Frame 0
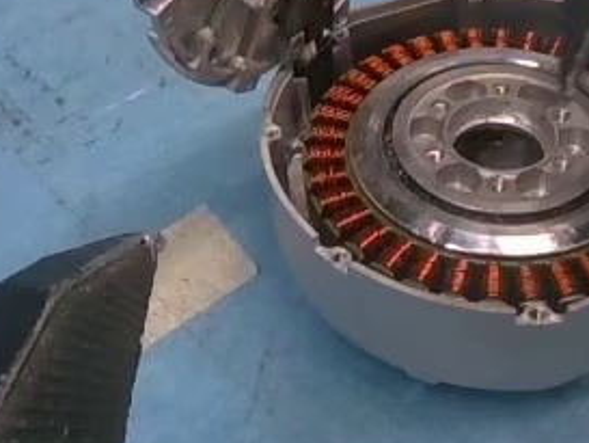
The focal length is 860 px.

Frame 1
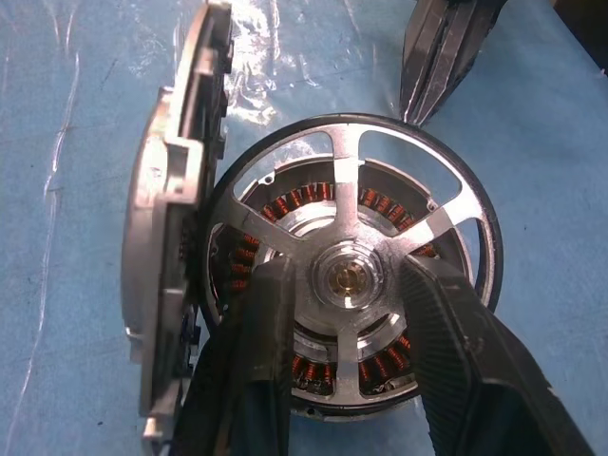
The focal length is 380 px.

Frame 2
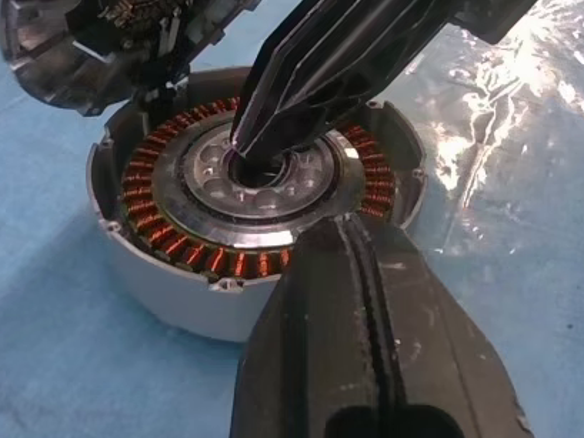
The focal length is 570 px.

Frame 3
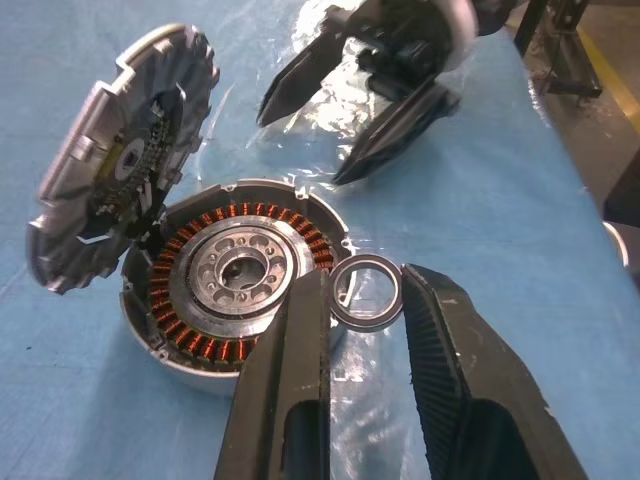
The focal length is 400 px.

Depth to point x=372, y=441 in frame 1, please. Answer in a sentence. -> It's about 5.0 in away.
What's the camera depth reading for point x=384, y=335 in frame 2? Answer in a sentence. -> It's roughly 2.7 in from the lens.
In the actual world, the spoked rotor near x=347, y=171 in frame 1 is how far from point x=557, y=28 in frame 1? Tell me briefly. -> About 7.6 in apart.
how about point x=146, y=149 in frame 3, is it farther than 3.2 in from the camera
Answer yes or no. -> yes
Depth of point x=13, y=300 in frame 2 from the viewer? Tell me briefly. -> Estimated at 6.2 in.
